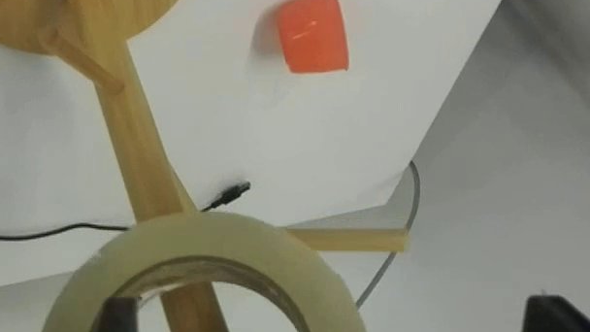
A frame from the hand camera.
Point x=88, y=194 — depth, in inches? 24.5 inches.
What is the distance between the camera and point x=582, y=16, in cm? 123.4 centimetres.
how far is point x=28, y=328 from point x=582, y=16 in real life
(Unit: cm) 98.1 centimetres.
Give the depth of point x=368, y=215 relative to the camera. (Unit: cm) 87.8 centimetres.
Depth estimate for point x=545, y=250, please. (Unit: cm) 92.6 centimetres.
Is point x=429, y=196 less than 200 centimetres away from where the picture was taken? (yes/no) Yes.
